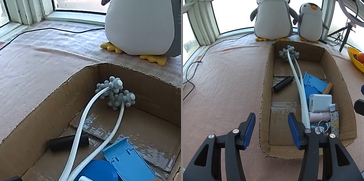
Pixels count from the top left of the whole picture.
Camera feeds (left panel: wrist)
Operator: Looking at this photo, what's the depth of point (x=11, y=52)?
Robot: 52.8 centimetres
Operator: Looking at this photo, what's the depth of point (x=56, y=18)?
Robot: 66.1 centimetres
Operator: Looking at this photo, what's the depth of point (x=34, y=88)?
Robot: 38.2 centimetres
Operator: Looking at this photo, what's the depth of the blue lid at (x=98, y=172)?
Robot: 21.5 centimetres
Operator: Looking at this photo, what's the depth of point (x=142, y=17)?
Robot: 38.0 centimetres
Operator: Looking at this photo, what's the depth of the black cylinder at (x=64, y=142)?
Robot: 25.5 centimetres
